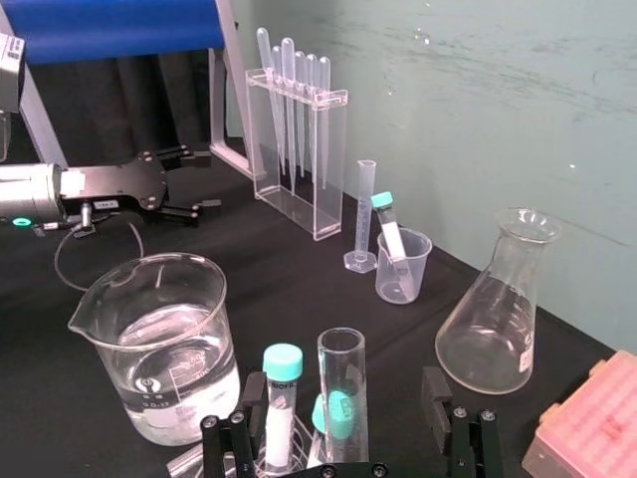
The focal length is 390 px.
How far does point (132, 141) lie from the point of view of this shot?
106.1 cm

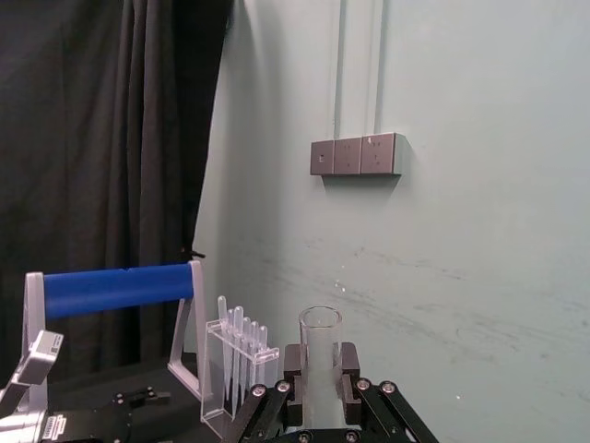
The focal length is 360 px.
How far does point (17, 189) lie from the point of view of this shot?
107.0 cm

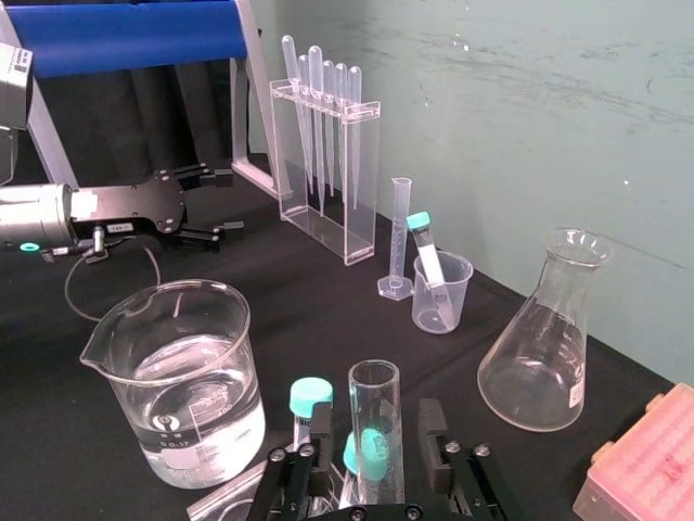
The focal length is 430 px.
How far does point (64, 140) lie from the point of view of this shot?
99.1 cm

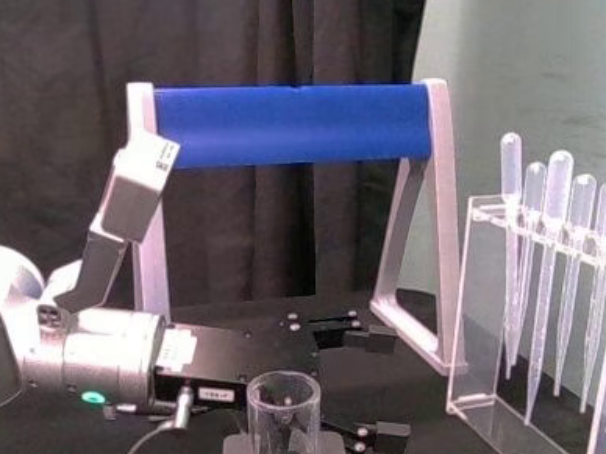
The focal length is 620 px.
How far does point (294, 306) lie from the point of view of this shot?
75.8 cm

